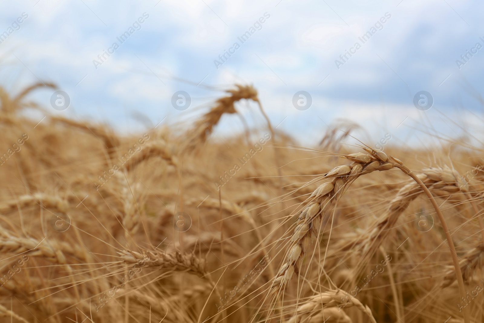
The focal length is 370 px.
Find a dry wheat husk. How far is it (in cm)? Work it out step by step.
Pixel: (323, 209)
Edge pixels: (271, 292), (378, 151)
Size in the image = √((378 - 271)² + (292 - 151)²) = 177 px
Physical size ≈ 8.5 cm
Distance = focal length · physical size / size in the image = 370 · 8.5 / 177 = 17.8 cm
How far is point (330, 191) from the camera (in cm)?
18.2
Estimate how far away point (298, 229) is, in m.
0.177
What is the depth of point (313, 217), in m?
0.178
